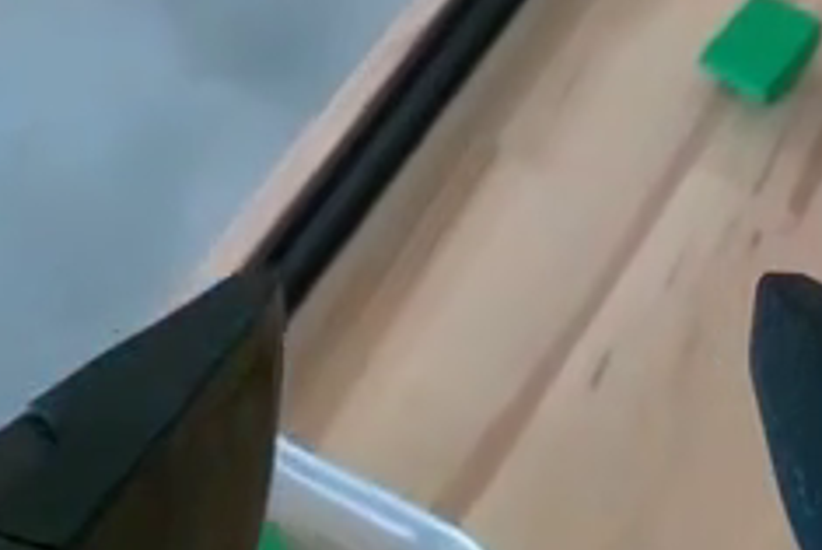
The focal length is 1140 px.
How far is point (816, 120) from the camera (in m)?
0.424
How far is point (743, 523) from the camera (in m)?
0.357
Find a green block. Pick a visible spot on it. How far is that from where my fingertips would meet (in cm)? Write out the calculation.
Where the fingertips would meet: pixel (539, 332), depth ≈ 11.0 cm
Green block: pixel (760, 47), depth ≈ 42.2 cm
Forward = object depth - fingertip depth = 42.2 - 11.0 = 31.2 cm
Right of the fingertips ≈ 11.1 cm
Down from the fingertips ≈ -5.1 cm
Distance = √(forward² + right² + down²) = √(31.2² + 11.1² + (-5.1)²) = 33.5 cm
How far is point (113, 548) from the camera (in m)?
0.061
